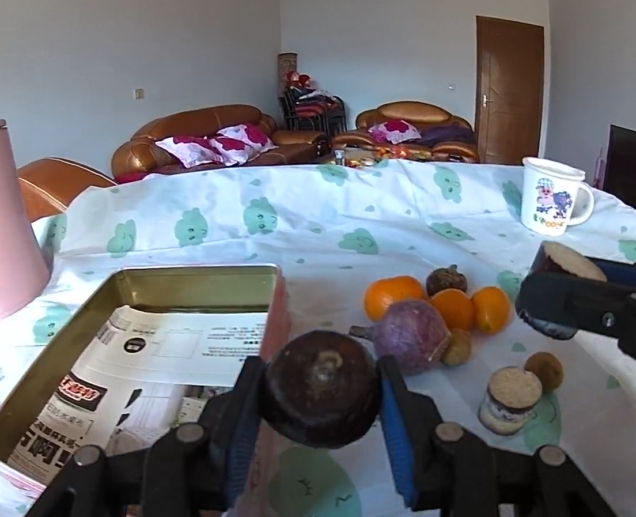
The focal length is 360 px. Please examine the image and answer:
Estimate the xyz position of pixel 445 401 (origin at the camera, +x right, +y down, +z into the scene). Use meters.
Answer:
(0.079, 0.088, 0.196)

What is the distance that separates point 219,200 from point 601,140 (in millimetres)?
3548

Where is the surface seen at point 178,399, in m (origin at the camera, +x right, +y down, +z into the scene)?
(-0.090, 0.089, 0.200)

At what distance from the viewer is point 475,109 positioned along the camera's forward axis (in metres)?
3.85

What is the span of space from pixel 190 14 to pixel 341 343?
381.6 centimetres

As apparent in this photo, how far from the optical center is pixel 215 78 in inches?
129.90

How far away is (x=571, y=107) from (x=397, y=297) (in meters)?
4.18

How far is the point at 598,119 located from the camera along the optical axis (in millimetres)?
2380

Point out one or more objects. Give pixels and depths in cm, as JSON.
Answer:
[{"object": "open pink tin", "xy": [273, 327], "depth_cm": 21.1}, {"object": "paper", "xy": [169, 344], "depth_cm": 25.0}, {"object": "dark brown round cake", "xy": [322, 397], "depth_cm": 9.7}, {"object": "tablecloth", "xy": [388, 223], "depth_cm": 44.8}, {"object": "purple fruit", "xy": [411, 335], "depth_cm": 19.6}]

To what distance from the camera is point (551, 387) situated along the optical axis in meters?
0.18

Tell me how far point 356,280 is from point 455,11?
4.66 m

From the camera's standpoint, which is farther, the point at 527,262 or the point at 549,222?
the point at 549,222

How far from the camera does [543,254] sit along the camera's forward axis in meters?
0.12

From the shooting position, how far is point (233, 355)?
23.9cm

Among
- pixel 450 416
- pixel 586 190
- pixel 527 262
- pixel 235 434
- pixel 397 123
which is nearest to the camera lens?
pixel 235 434

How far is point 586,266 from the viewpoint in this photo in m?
0.11

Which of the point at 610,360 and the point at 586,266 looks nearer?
the point at 586,266

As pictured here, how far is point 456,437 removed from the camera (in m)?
0.07
